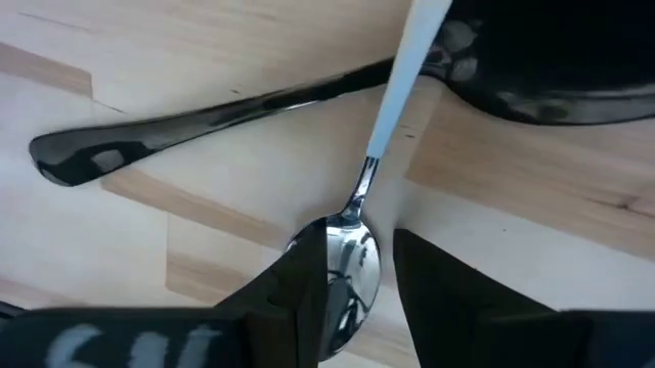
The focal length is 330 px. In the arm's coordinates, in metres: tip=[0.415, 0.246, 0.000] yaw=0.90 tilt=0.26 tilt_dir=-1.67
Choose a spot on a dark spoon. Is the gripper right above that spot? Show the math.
Dark spoon: pixel (544, 62)
Spot straight below the gripper: (364, 242)
Gap right in the image ~ 0.037 m
Gap up in the image ~ 0.058 m
Image right, in the arm's axes = (cos(yaw), sin(yaw)) = (cos(0.90), sin(0.90)) = (0.622, 0.783)
Image up, in the arm's axes = (-sin(yaw), cos(yaw)) = (-0.783, 0.622)
Move = gap right * image right + gap up * image up = 0.037 * (0.622, 0.783) + 0.058 * (-0.783, 0.622) = (-0.022, 0.065) m
Goal = tip + move = (0.415, 0.246) + (-0.022, 0.065) = (0.393, 0.311) m
Distance to move = sqrt((-0.022)**2 + 0.065**2) = 0.069 m
Lined up (within 0.02 m)? 0.069 >= 0.02, so no
